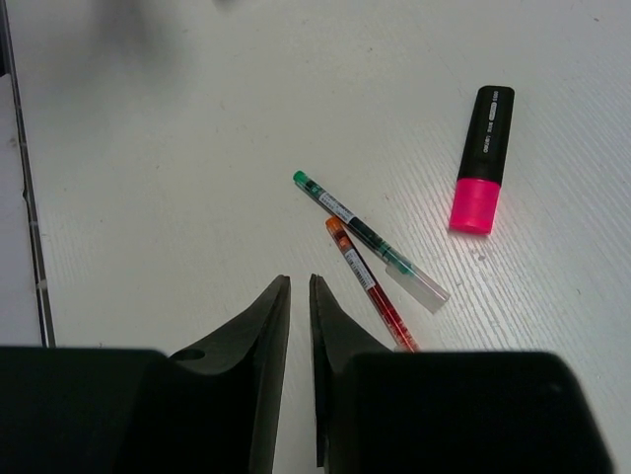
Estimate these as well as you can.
(1) Looking at the pink-ended black highlighter, how wide is it?
A. 3 centimeters
B. 6 centimeters
C. 9 centimeters
D. 4 centimeters
Solution: A
(2) Find the distance between the green pen at x=404, y=272 and the thin red pen at x=395, y=325. A rough figure will do.
Solution: 4 centimeters
(3) camera to the pink-ended black highlighter distance pls
A. 10 centimeters
B. 16 centimeters
C. 6 centimeters
D. 25 centimeters
Solution: D
(4) Estimate how far from the lens the thin red pen at x=395, y=325 is.
A. 25 centimeters
B. 47 centimeters
Solution: A
